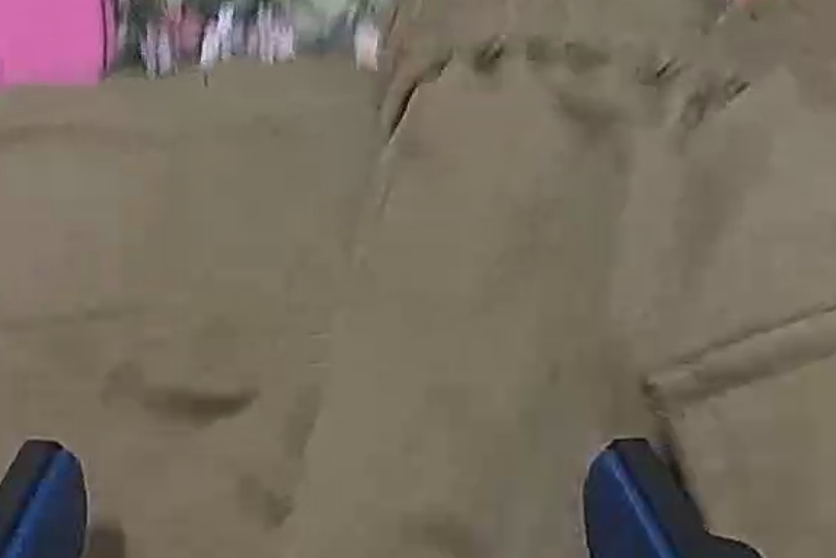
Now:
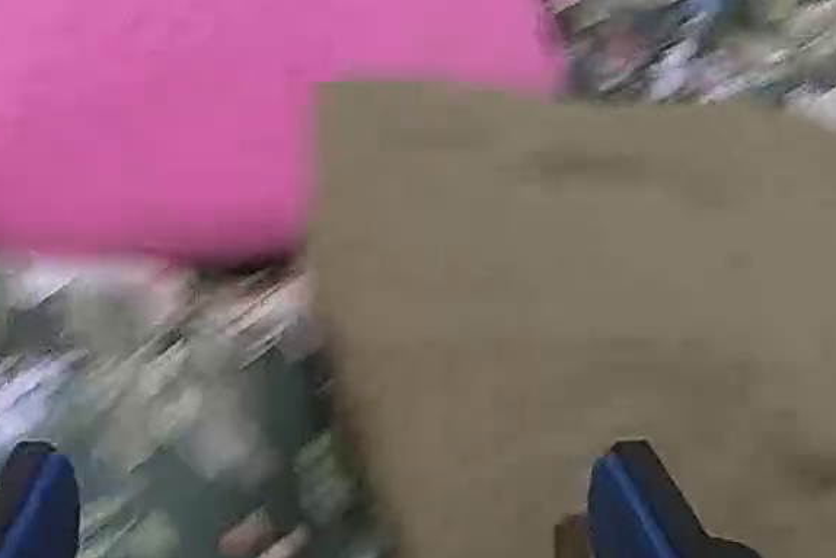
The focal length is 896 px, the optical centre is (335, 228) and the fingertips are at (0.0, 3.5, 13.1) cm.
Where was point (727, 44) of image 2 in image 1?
[281, 0]
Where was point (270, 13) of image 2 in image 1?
out of view
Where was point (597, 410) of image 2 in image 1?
[10, 366]
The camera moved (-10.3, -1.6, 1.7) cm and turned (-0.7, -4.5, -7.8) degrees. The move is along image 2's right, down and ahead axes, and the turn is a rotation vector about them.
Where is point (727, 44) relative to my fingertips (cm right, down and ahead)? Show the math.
Same point in image 1: (281, 0)
Lens distortion: too large to triangulate
Depth ≈ 24.7 cm
Right of the camera ≈ 11.8 cm
Down from the camera ≈ -5.5 cm
Offset = (right, down, depth) − fingertips = (11.8, -5.5, 24.7) − (0.0, 3.5, 13.1) = (11.8, -9.0, 11.6) cm
Between the fingers? no
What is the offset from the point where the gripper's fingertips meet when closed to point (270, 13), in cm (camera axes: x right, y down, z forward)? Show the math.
Same point in image 1: out of view, so can't triangulate
Depth ≈ 25.2 cm
Right of the camera ≈ -1.9 cm
Down from the camera ≈ -6.2 cm
Offset = (right, down, depth) − fingertips = (-1.9, -6.2, 25.2) − (0.0, 3.5, 13.1) = (-1.9, -9.7, 12.1) cm
Between the fingers? no
